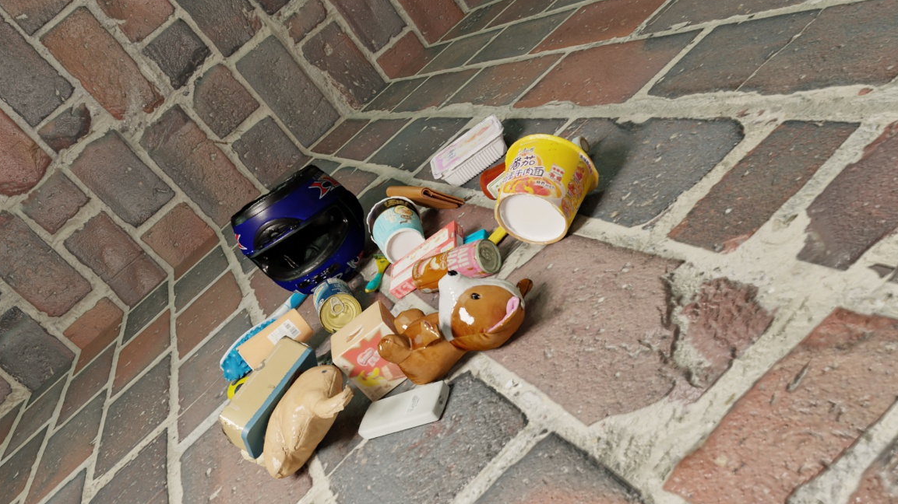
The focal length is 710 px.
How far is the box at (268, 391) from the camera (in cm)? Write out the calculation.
Edge pixels: (299, 342), (234, 445)
True span parallel to the image plane ~ 18.0 cm
Span in the image = sqrt((299 - 234)**2 + (445 - 342)**2) = 122 px
Depth = focal length * true span / span in the image = 710 * 18.0 / 122 = 104.8 cm
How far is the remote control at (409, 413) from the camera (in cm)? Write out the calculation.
Edge pixels: (360, 422), (448, 398)
True span parallel to the image plane ~ 11.7 cm
Span in the image = sqrt((448 - 360)**2 + (422 - 398)**2) = 91 px
Depth = focal length * true span / span in the image = 710 * 11.7 / 91 = 91.3 cm
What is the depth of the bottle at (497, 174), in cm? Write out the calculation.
Edge pixels: (480, 188), (584, 137)
True span parallel to the image plane ~ 19.9 cm
Span in the image = sqrt((584 - 480)**2 + (188 - 137)**2) = 116 px
Depth = focal length * true span / span in the image = 710 * 19.9 / 116 = 121.8 cm
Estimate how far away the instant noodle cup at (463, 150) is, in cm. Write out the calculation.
Edge pixels: (433, 177), (503, 128)
True span parallel to the image plane ~ 17.9 cm
Span in the image = sqrt((503 - 433)**2 + (177 - 128)**2) = 85 px
Depth = focal length * true span / span in the image = 710 * 17.9 / 85 = 149.5 cm
